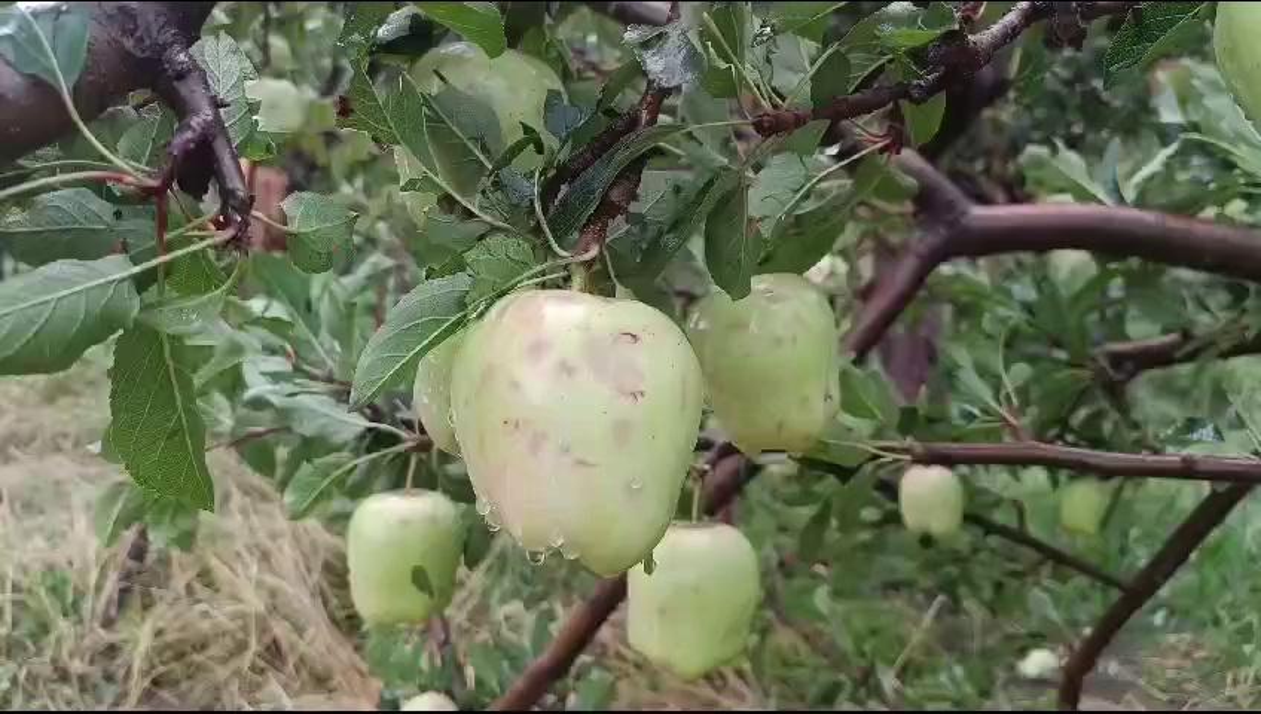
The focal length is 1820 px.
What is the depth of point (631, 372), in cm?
53.9
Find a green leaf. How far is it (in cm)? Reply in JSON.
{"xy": [159, 417], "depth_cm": 58.0}
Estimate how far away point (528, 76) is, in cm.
65.9
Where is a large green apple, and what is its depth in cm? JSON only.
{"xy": [579, 421], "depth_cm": 53.6}
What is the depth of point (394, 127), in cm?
59.2
